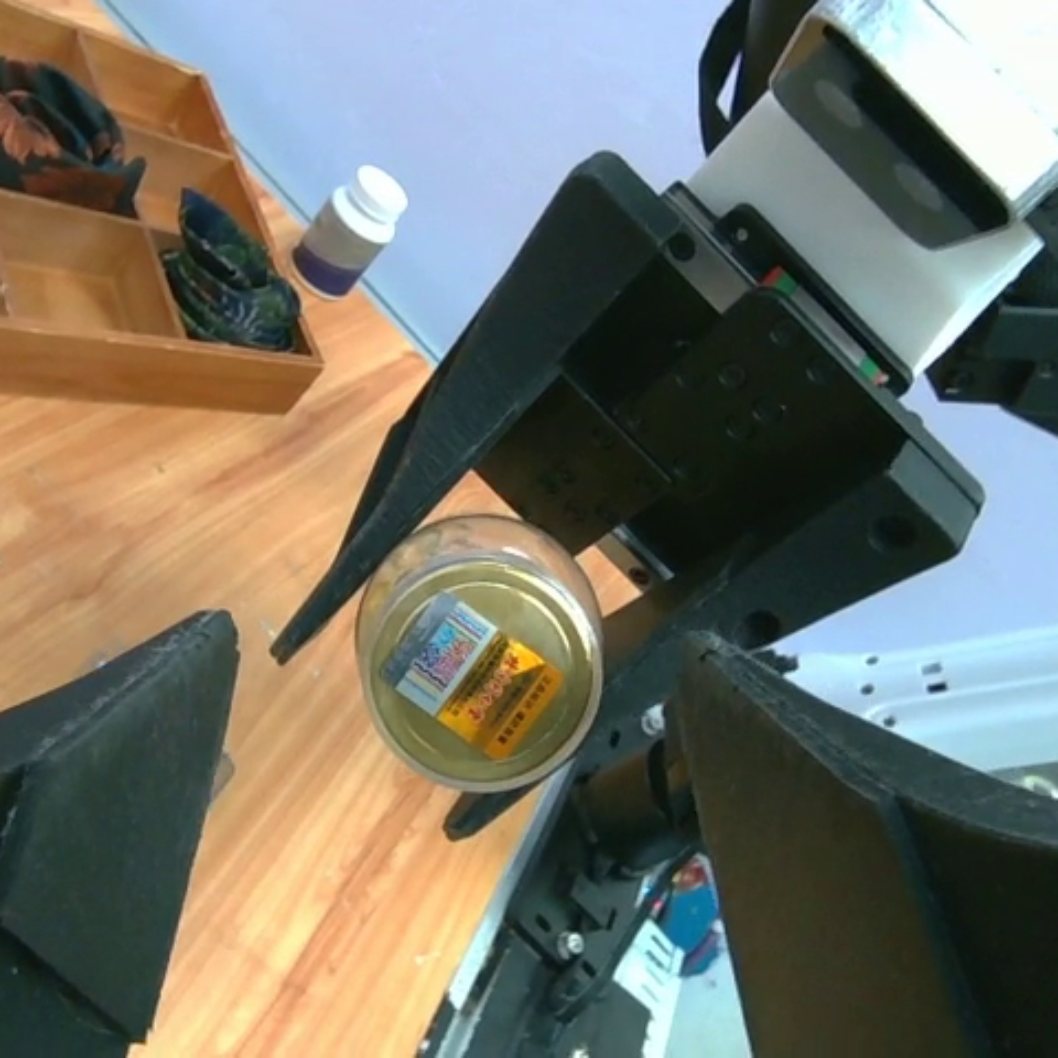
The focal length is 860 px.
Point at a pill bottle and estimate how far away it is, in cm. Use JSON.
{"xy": [362, 210], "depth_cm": 58.0}
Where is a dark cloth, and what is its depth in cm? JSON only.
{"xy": [49, 142], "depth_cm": 42.0}
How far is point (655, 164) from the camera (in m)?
0.627
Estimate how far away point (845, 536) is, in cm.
16.2
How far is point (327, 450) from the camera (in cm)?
54.6
